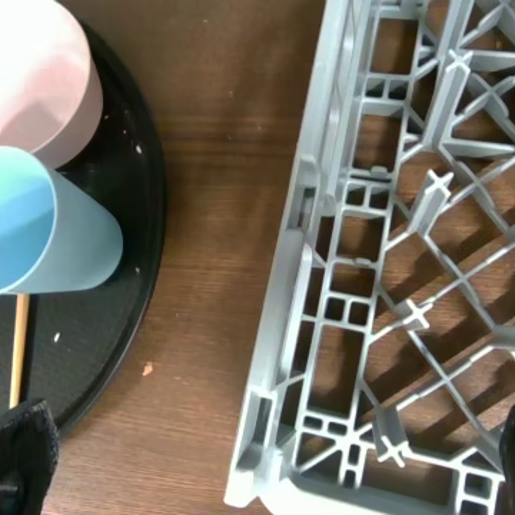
Tell me the horizontal and vertical moves to align the end effector with the bowl at <5, 86>. Use cm.
left 19.5, then up 4.5
How far should I advance the hand so its fingertips are level with the bowl at <5, 86>? Use cm. Leave out the unit.
28.1
